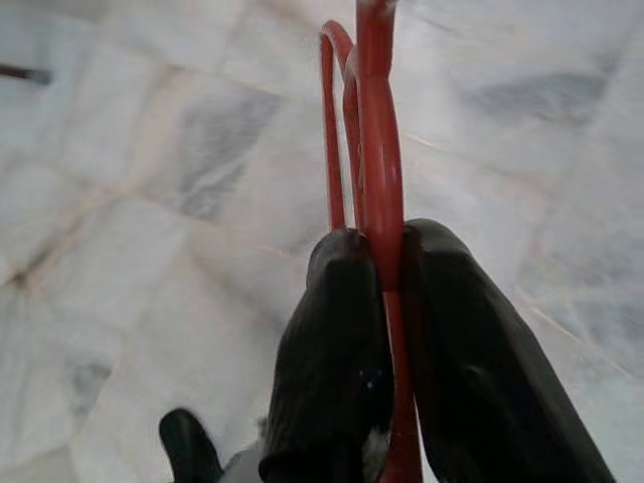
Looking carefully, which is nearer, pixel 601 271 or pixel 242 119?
pixel 601 271

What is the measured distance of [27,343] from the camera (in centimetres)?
74.3

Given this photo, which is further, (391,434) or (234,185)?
(234,185)

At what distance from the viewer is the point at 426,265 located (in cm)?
7.0

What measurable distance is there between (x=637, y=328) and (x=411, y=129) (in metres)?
0.438

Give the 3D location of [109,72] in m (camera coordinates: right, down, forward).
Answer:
(-0.420, -0.323, 0.797)

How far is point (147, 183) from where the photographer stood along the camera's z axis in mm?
754

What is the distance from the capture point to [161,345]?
2.248 feet

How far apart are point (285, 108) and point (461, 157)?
12.11 inches

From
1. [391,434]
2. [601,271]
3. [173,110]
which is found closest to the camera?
[391,434]

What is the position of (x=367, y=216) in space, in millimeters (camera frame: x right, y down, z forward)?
(10, -4, 84)

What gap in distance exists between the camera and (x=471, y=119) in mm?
648

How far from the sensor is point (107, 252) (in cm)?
75.1

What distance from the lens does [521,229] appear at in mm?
613

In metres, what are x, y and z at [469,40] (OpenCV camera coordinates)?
(0.246, -0.325, 0.670)

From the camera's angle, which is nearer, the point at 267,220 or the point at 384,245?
the point at 384,245

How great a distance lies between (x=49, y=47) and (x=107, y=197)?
0.345 metres

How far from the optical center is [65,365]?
2.353 ft

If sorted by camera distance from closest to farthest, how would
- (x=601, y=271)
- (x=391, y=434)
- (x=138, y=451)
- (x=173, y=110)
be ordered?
1. (x=391, y=434)
2. (x=601, y=271)
3. (x=138, y=451)
4. (x=173, y=110)

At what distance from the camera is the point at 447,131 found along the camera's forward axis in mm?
652

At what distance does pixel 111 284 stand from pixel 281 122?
0.424 m

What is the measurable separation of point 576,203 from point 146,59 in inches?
31.69

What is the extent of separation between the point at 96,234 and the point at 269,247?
1.163ft
